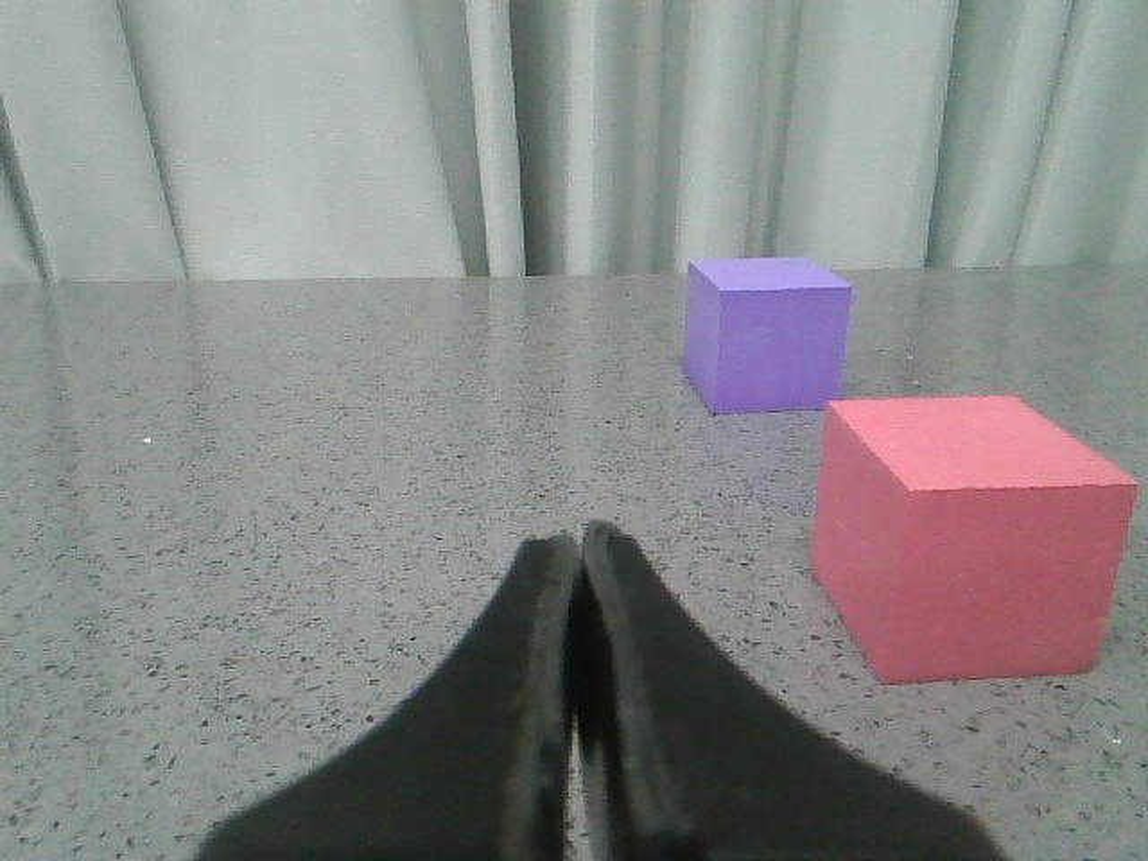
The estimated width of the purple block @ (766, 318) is 7.9 cm.
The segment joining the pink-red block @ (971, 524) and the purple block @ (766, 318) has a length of 18.5 cm.
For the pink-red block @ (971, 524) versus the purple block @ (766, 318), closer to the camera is the pink-red block.
